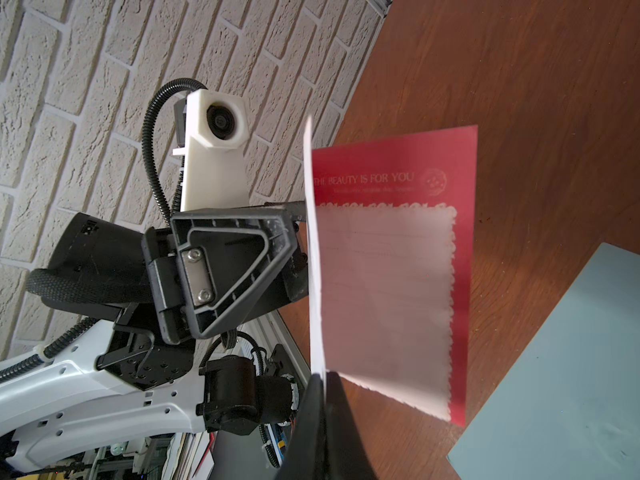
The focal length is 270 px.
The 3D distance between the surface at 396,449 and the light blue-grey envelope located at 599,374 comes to 19.9 cm.
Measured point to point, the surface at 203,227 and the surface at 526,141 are 31.6 cm apart.
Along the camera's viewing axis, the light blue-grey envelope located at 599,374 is 19.0 cm out.
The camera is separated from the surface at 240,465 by 52.7 cm.
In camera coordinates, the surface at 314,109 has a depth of 64.8 cm.
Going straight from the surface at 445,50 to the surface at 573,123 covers 23.6 cm.
